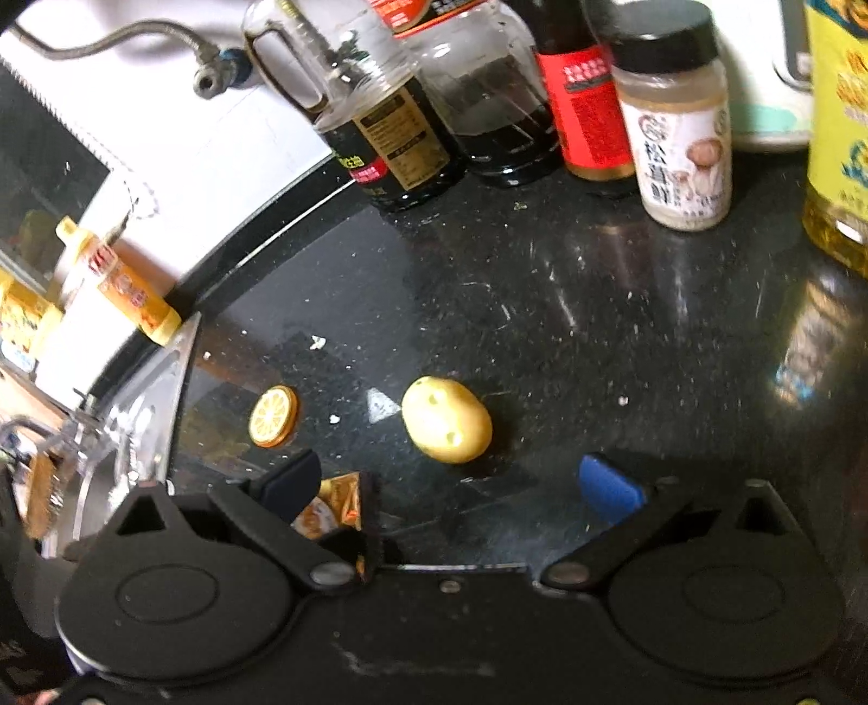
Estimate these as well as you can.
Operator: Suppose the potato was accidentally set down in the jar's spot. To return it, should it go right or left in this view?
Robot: left
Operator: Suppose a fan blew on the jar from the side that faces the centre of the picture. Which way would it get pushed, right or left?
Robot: right
